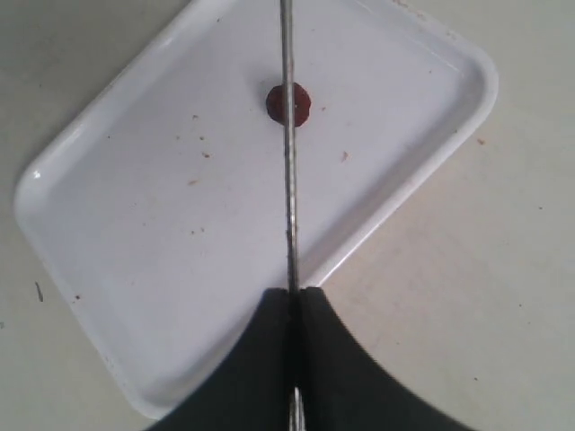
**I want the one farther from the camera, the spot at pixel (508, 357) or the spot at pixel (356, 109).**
the spot at pixel (356, 109)

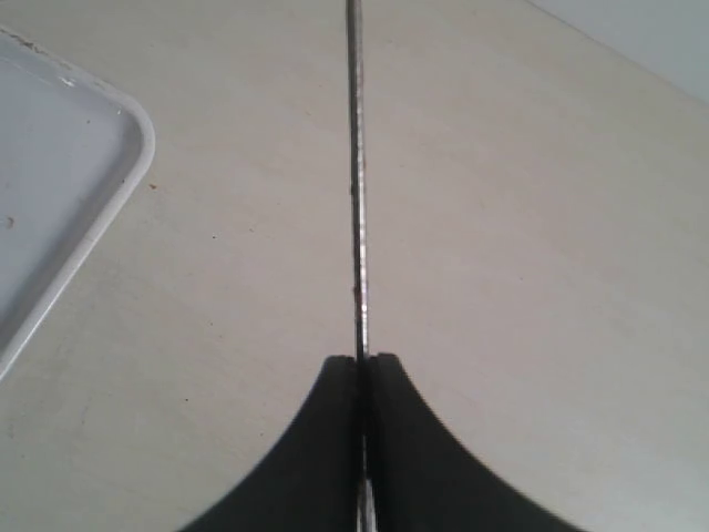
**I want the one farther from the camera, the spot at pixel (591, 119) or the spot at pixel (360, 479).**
the spot at pixel (591, 119)

